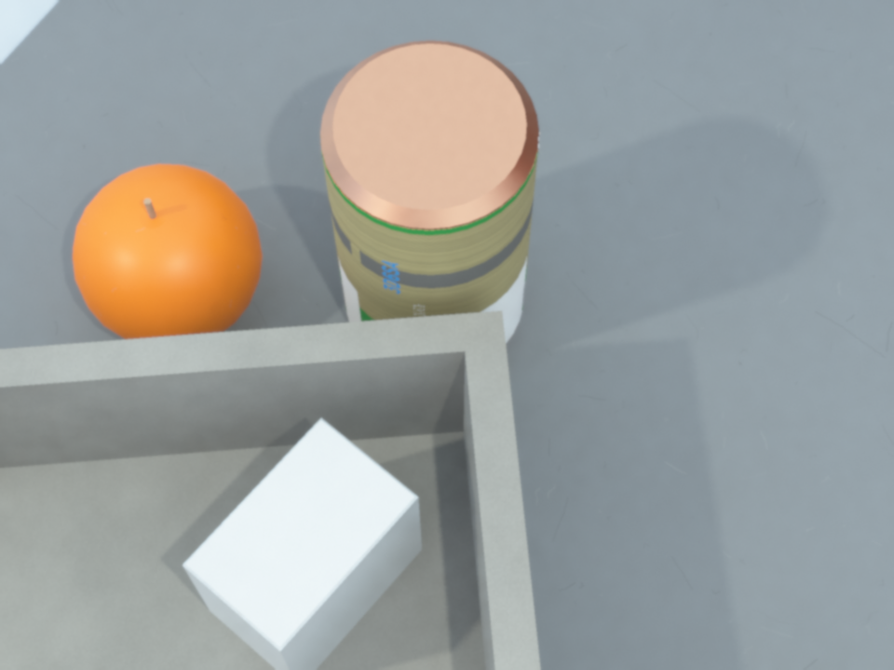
Of the can seen at [431, 183] and the surface at [718, 279], the camera is closer to the can seen at [431, 183].
Of the surface at [433, 309] and the surface at [521, 68], the camera is closer to the surface at [433, 309].
The photo places the surface at [28, 513] at a depth of 53.2 cm.
The box seen at [308, 551] sits 46.5 cm from the camera.
The surface at [280, 667] appears at a camera distance of 49.2 cm.
The camera sees the surface at [404, 640] at a depth of 51.4 cm.
The camera depth at the surface at [409, 568] is 52.4 cm.
The distance separating the can seen at [431, 183] and the box seen at [308, 551] is roughly 11.8 cm.
